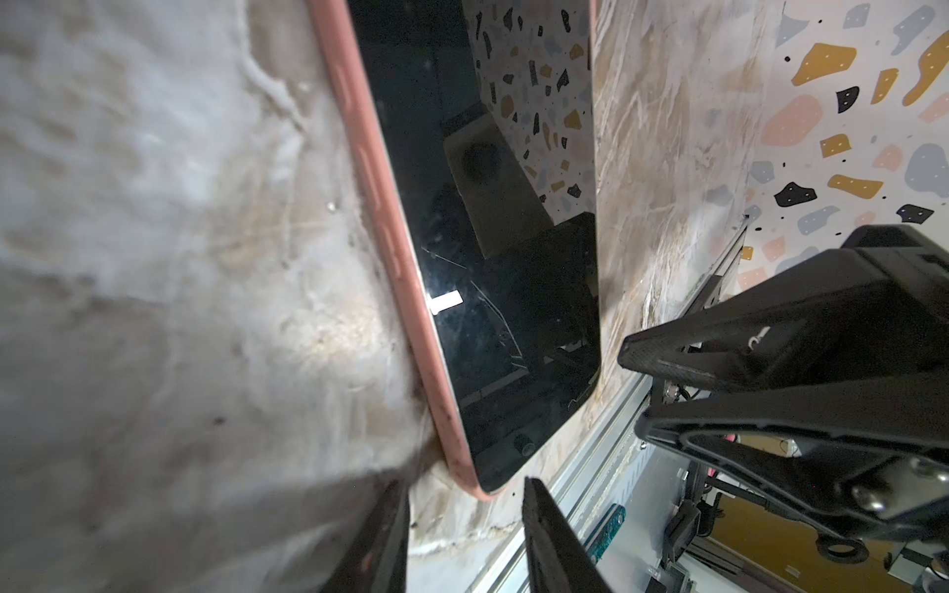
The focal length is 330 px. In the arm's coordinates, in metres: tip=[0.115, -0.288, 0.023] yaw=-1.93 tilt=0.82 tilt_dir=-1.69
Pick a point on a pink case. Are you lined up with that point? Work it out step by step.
Pink case: at (379, 205)
Where the gripper would land if lowered straight down: (429, 476)
Offset right in the image ~ -0.015 m
Offset up in the image ~ 0.076 m
Image right, in the arm's axes = (cos(yaw), sin(yaw)) = (cos(-1.93), sin(-1.93)) = (-0.352, -0.936)
Image up, in the arm's axes = (-sin(yaw), cos(yaw)) = (0.936, -0.352)
Move = offset right * image right + offset up * image up = -0.015 * (-0.352, -0.936) + 0.076 * (0.936, -0.352) = (0.076, -0.013) m
New position = tip + move = (0.115, -0.288) + (0.076, -0.013) = (0.191, -0.301) m
Distance to move = sqrt(0.076**2 + (-0.013)**2) = 0.077 m
Lined up (within 0.02 m)? 0.077 >= 0.02, so no
